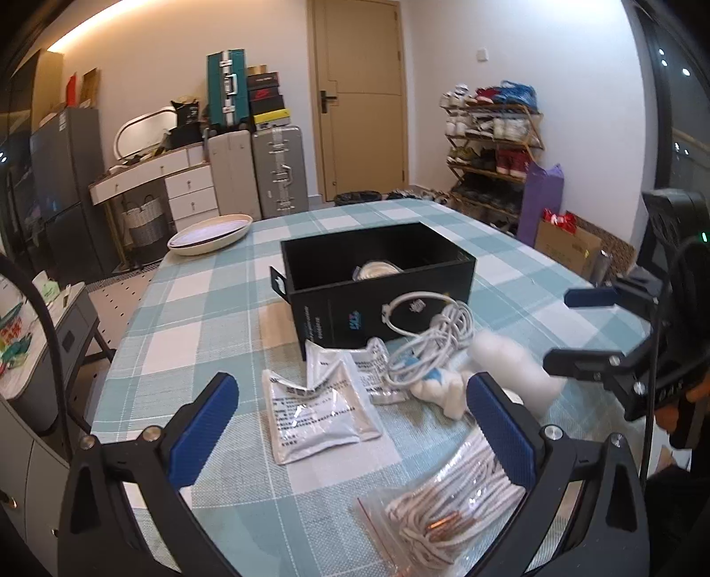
Question: I'd like the distance from the camera to the door @ (360, 98). Give it in cm. Roughly is fine. Number only.
Answer: 199

Question: What's the distance from my viewpoint to point (175, 209)? Give it in cm. Roughly is fine. Number only.
Answer: 154

Question: I'm trying to figure out how much farther back point (496, 281) is than point (130, 353). Any idea? Give it in cm. Roughly is fine. Number only.
Answer: 10

